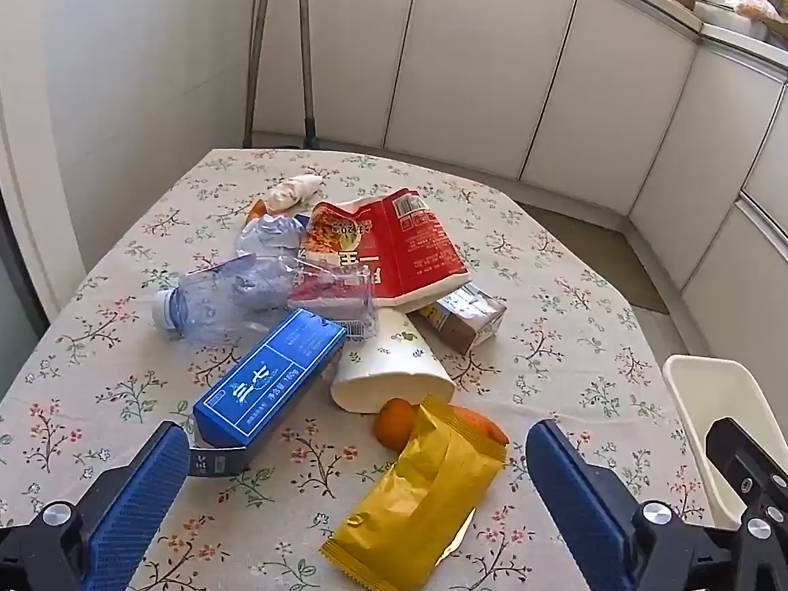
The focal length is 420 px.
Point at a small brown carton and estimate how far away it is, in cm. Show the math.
Pixel: (468, 316)
Opposite edges: (440, 338), (484, 293)
Size in the image = √((484 - 440)² + (338 - 293)²) = 63 px
True size ≈ 5.6 cm
Depth = focal length · true size / size in the image = 420 · 5.6 / 63 = 37.3 cm
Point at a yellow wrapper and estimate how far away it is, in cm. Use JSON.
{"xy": [392, 544], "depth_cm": 21.2}
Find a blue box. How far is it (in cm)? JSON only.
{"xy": [240, 411], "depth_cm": 22.7}
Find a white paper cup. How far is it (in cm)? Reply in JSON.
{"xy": [380, 368], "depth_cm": 28.4}
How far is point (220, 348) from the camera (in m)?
0.323
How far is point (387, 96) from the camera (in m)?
1.002
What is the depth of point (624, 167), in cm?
101.9
